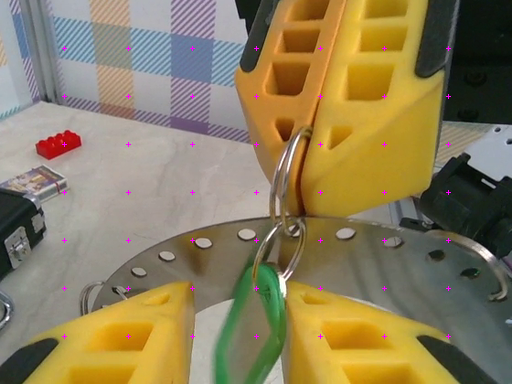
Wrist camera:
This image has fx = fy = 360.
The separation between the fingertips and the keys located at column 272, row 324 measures 1.2 cm.
